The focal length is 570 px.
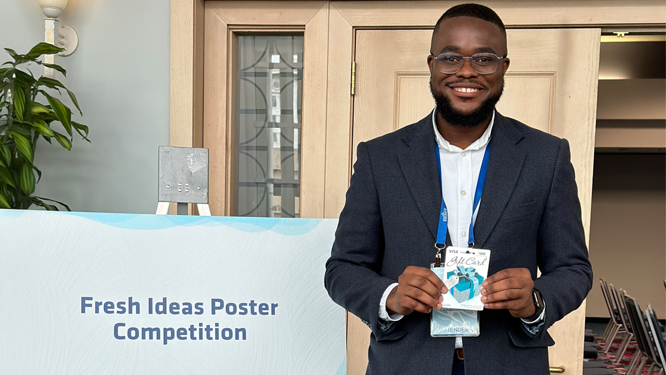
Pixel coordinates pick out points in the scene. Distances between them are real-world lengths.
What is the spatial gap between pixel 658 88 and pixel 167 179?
7401mm

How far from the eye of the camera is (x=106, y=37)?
8.77 feet

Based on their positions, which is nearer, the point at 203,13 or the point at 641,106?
the point at 203,13

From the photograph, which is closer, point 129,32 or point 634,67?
point 129,32

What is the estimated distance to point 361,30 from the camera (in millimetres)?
2646

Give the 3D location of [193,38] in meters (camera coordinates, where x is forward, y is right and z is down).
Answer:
(2.61, -0.63, -0.68)

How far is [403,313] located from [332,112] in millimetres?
1585

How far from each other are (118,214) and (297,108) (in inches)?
44.5

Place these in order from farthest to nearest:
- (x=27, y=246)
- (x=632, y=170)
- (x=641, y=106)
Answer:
(x=632, y=170) → (x=641, y=106) → (x=27, y=246)

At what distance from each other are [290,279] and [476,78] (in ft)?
3.14

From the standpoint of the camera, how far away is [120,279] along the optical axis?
1.88 metres

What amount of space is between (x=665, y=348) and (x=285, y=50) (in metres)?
3.53

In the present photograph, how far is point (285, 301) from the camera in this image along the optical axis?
75.6 inches

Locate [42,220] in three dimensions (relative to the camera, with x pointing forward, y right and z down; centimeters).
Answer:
(189, -96, 11)

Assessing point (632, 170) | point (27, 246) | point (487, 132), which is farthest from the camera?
point (632, 170)

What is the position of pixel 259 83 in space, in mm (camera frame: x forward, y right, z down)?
(2795, -359, -505)

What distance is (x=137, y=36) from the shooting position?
8.73ft

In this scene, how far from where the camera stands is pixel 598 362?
15.3 feet

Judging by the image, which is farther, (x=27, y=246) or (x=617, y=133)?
(x=617, y=133)

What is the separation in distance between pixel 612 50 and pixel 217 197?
733 cm

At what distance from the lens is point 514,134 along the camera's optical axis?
4.48 ft

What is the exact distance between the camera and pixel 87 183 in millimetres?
2709

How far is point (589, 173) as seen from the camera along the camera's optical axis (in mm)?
2551
